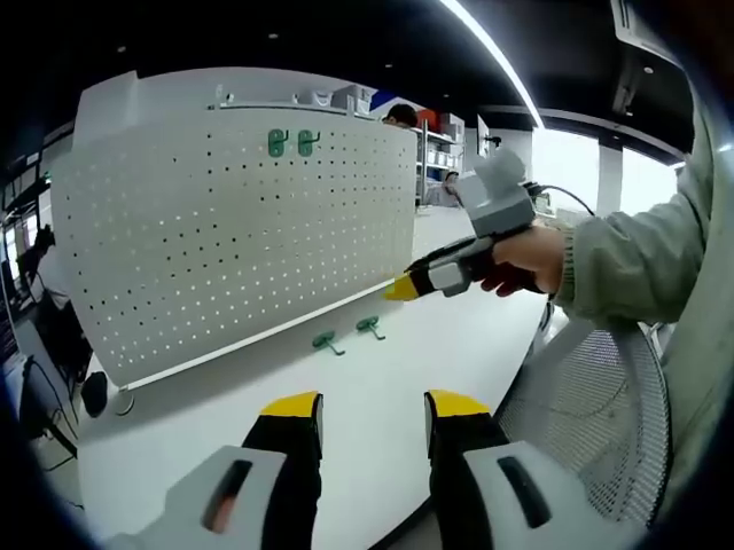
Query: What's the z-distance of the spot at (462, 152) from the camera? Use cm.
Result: That's 433.0 centimeters.
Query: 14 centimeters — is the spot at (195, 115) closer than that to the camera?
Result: no
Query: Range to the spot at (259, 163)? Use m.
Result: Its depth is about 0.293 meters.
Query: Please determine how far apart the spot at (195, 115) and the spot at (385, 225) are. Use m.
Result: approx 0.425 meters
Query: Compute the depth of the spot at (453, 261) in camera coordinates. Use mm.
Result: I'd estimate 215 millimeters.
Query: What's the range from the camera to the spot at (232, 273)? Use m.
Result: Roughly 0.318 meters from the viewpoint.
